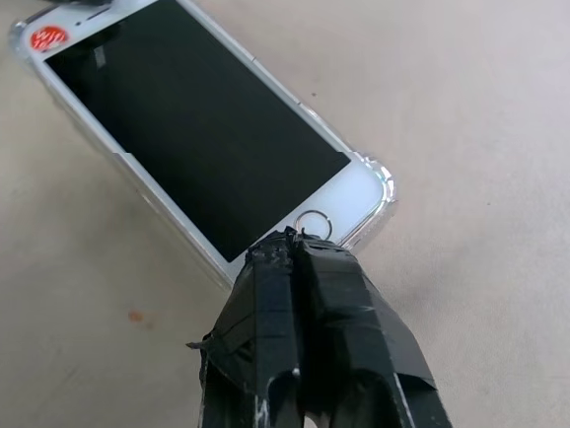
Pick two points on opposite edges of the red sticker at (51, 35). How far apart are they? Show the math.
True span ≈ 1.2 cm
Edge pixels: (32, 46), (63, 30)
Span in the image = √((63 − 32)² + (46 − 30)²) = 35 px
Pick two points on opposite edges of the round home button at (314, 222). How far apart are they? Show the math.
True span ≈ 1.0 cm
Edge pixels: (298, 217), (331, 229)
Span in the image = √((331 − 298)² + (229 − 217)²) = 35 px
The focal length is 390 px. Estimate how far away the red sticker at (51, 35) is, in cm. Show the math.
Depth = focal length × true span / span in the image = 390 × 1.2 / 35 = 13.4 cm
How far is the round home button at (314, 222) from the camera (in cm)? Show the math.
Depth = focal length × true span / span in the image = 390 × 1.0 / 35 = 11.1 cm
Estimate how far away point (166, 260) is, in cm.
11.5
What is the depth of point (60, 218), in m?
0.12
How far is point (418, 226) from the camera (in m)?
0.12
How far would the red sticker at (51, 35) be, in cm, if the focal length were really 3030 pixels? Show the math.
Depth = focal length × true span / span in the image = 3030 × 1.2 / 35 = 103.9 cm
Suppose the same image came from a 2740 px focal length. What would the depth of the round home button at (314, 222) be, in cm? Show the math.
Depth = focal length × true span / span in the image = 2740 × 1.0 / 35 = 78.3 cm
